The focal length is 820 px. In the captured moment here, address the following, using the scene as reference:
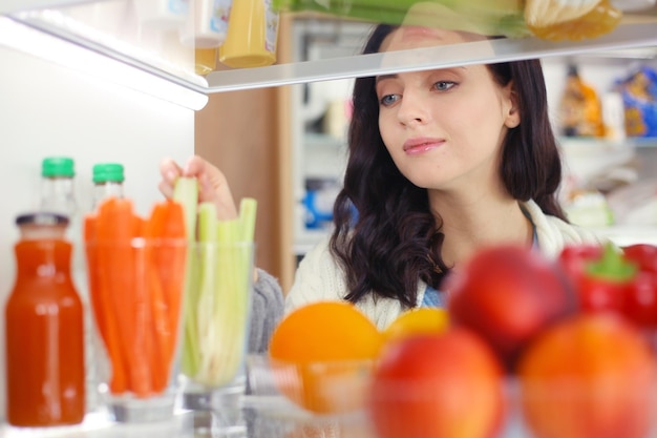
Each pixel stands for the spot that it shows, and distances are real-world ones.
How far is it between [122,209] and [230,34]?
35 centimetres

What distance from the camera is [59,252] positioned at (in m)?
0.68

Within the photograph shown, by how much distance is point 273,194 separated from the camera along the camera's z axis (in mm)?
3268

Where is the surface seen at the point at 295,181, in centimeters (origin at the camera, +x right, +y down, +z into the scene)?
(-13, -15, 328)

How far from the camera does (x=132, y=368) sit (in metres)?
0.67

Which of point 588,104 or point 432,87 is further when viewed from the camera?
point 588,104

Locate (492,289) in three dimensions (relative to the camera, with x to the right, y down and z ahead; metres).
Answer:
(0.10, 0.04, 0.52)

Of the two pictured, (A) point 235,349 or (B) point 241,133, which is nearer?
(A) point 235,349

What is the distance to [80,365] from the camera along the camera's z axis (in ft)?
2.28

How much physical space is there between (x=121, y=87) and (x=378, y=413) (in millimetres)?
624

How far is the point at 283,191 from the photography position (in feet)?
10.5

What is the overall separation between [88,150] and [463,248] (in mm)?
1155

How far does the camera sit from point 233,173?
2797mm

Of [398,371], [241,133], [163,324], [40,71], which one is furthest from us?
[241,133]

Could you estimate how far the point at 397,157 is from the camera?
5.42 ft

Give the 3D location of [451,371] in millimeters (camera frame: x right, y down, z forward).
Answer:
(71, 87, 469)

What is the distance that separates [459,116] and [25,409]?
112cm

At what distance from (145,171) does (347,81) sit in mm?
2347

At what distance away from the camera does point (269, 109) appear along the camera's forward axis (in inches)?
127

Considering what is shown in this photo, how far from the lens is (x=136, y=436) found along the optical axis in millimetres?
656

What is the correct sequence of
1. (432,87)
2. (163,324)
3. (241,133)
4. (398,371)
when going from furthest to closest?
1. (241,133)
2. (432,87)
3. (163,324)
4. (398,371)

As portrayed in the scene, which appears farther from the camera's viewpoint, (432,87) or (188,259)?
(432,87)

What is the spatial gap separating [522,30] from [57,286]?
520 millimetres
